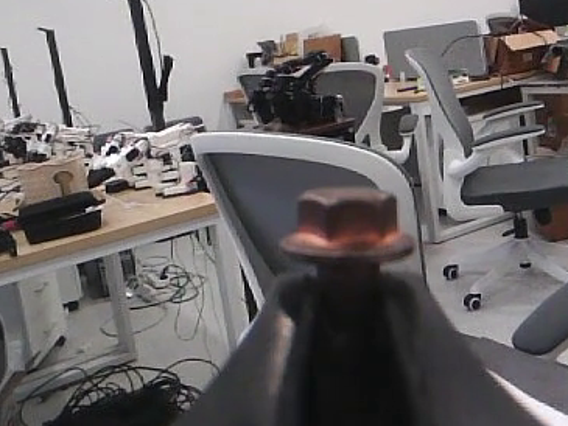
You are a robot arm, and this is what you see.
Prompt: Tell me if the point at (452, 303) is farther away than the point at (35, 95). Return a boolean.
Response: false

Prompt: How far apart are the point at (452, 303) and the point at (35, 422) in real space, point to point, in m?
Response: 1.45

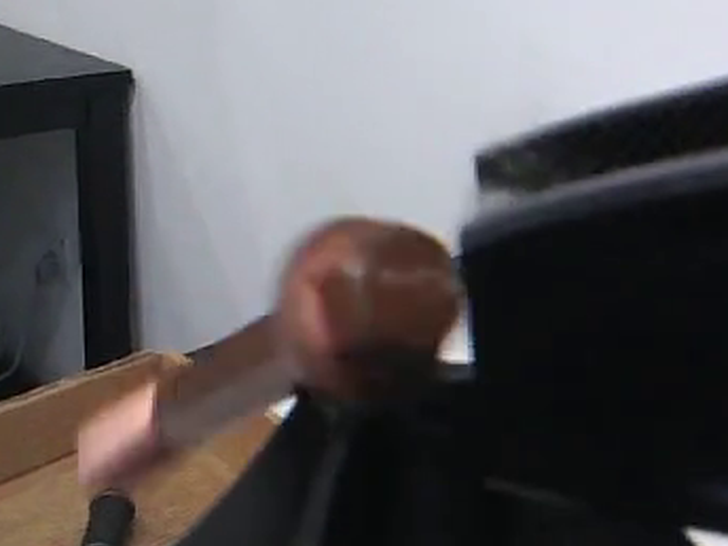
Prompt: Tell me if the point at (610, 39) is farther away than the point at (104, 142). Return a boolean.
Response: false

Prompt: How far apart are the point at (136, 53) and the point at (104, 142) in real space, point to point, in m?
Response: 0.13

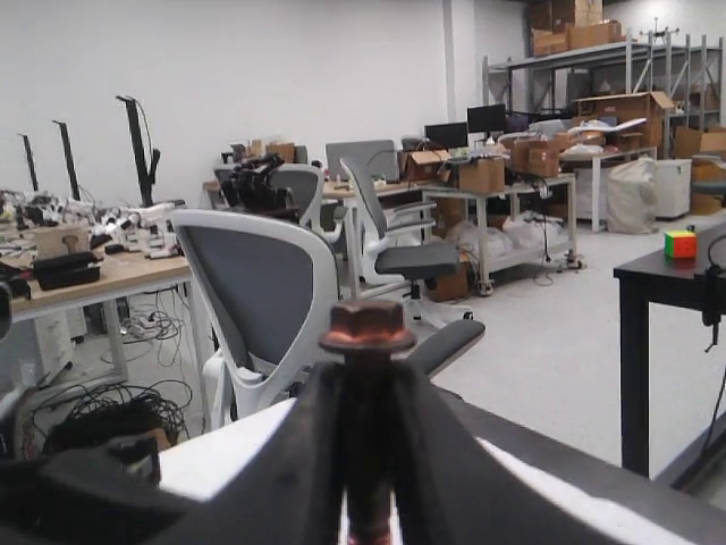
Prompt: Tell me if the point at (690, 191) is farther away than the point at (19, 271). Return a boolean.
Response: true

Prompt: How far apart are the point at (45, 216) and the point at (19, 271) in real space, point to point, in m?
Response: 1.37

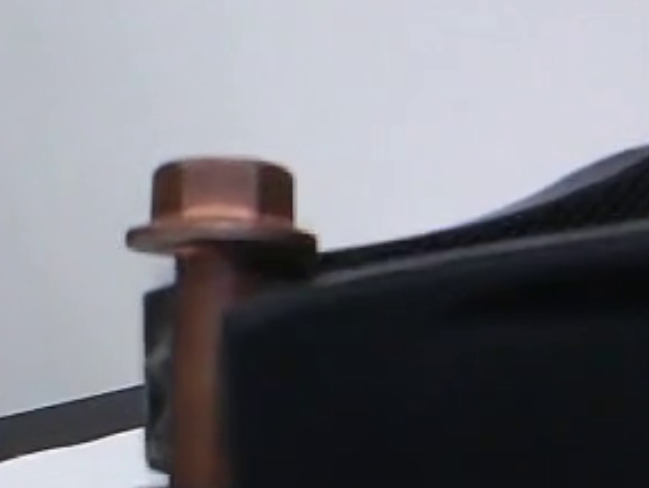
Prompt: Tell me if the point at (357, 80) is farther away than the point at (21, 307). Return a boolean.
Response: false

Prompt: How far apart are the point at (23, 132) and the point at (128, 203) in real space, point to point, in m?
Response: 0.16

